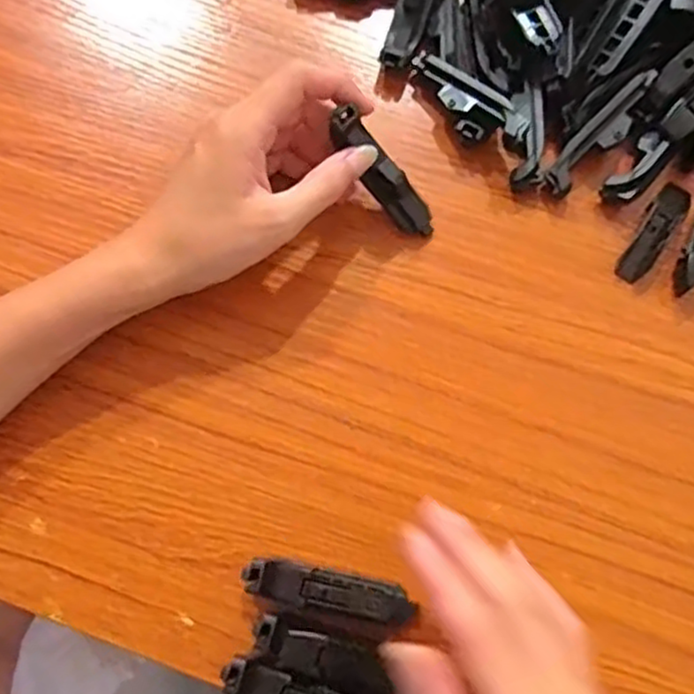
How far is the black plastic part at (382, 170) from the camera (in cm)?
33.7
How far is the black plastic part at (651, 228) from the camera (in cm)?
35.4
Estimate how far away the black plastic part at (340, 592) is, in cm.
31.0
